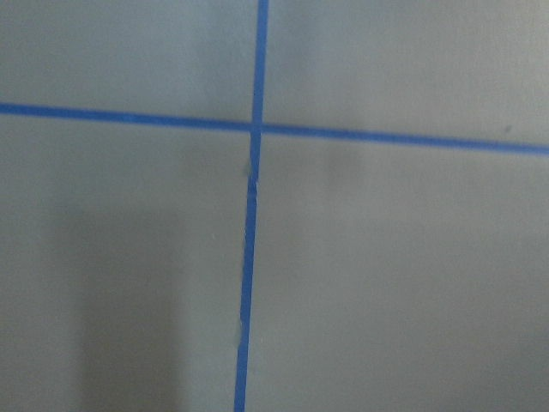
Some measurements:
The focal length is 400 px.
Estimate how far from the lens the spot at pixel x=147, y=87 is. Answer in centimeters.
37.7 cm
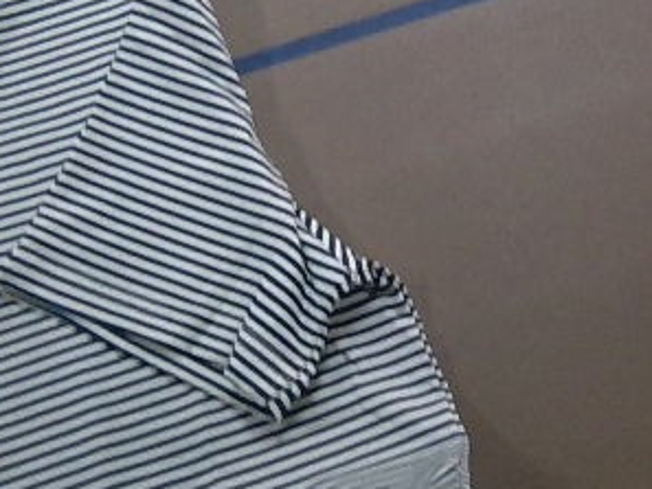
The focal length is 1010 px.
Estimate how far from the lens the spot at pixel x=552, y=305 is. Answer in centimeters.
46.3 cm
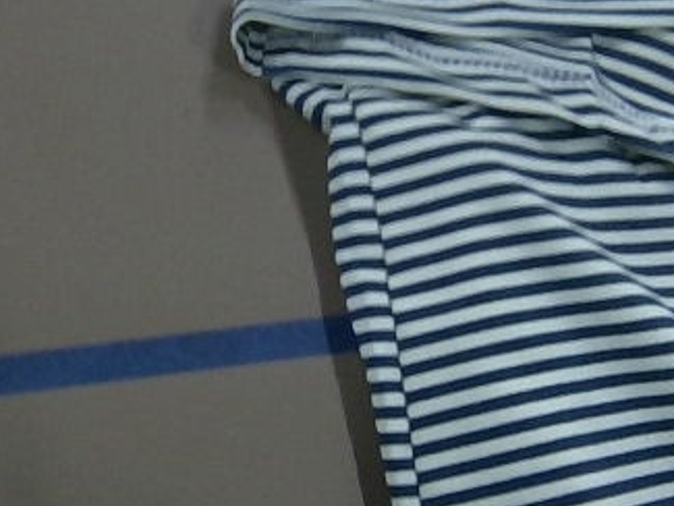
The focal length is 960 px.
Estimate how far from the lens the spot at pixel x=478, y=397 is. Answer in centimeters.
24.0 cm
